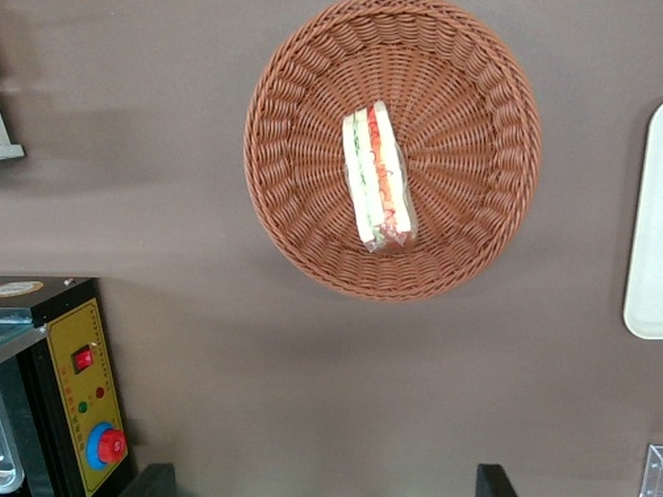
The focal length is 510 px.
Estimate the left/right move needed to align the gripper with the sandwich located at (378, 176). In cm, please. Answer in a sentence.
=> Relative to the jaws, the side-to-side position of the sandwich located at (378, 176) is 2.4 centimeters right.
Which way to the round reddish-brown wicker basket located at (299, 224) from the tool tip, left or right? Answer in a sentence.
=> To reach the round reddish-brown wicker basket located at (299, 224), the hand has to go left.
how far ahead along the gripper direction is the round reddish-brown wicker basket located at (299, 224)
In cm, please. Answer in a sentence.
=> The remaining forward travel before the fingers are even with the round reddish-brown wicker basket located at (299, 224) is 41.6 centimeters.
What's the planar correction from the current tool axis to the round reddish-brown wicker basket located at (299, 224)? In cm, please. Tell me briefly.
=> You'd move 6.1 centimeters left and 7.8 centimeters up.
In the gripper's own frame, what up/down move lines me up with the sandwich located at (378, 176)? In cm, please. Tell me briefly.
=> Move the gripper 12.2 centimeters up.
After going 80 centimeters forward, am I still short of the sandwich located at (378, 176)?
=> no
